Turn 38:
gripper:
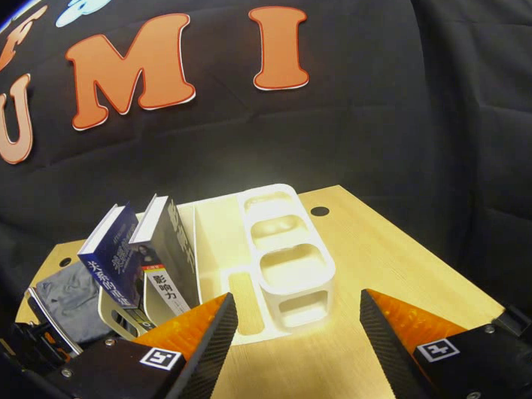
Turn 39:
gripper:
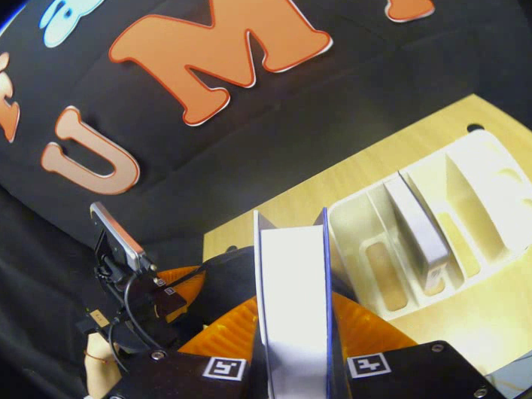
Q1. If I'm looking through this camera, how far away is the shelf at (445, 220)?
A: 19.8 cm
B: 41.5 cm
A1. B: 41.5 cm

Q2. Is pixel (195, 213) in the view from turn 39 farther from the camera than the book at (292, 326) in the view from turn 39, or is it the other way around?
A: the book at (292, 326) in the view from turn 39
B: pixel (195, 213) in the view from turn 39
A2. B: pixel (195, 213) in the view from turn 39

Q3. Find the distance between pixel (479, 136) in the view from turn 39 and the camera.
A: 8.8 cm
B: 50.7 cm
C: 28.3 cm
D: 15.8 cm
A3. C: 28.3 cm

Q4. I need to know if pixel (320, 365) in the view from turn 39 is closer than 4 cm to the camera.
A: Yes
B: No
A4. B: No

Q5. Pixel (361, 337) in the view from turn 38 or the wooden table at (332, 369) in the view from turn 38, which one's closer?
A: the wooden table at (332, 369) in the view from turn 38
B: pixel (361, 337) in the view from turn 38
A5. A: the wooden table at (332, 369) in the view from turn 38

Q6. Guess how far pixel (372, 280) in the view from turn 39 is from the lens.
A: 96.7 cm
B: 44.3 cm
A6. B: 44.3 cm

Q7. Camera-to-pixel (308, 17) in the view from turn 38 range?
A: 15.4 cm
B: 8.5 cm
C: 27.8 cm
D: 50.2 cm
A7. D: 50.2 cm

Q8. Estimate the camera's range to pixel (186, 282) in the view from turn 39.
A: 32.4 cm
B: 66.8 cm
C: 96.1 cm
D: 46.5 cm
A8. A: 32.4 cm

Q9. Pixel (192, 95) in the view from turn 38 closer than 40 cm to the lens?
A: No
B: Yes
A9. A: No

